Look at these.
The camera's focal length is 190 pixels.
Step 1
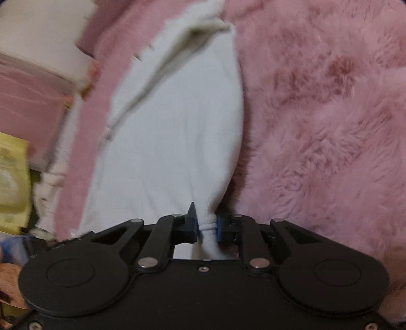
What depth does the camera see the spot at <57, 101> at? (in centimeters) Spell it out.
One hundred twenty-seven centimetres.

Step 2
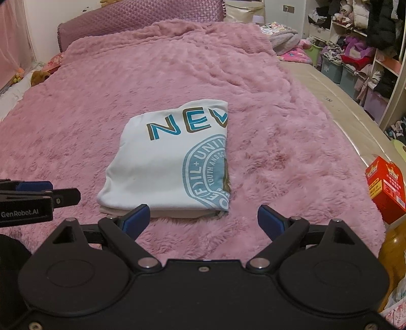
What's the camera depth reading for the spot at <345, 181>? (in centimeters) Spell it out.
Twenty-nine centimetres.

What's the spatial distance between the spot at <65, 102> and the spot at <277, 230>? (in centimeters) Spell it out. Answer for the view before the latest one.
One hundred ninety-three centimetres.

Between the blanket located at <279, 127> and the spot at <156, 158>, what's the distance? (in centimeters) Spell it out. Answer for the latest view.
Twenty-eight centimetres.

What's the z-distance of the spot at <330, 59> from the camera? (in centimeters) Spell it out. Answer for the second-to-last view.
Eleven centimetres.

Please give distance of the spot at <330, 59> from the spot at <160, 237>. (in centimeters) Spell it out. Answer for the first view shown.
Seventeen centimetres.

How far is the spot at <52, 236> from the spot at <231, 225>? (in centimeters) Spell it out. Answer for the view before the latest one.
One hundred twenty-nine centimetres.

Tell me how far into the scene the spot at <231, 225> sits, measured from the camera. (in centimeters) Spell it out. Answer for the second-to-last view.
Ten centimetres.

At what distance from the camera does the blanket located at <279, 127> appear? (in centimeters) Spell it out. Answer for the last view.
Forty-one centimetres.

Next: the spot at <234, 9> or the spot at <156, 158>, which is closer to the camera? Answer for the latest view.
The spot at <156, 158>.

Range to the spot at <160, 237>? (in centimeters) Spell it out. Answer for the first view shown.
Eight centimetres.

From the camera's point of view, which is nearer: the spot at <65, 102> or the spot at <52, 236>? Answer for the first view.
The spot at <52, 236>.

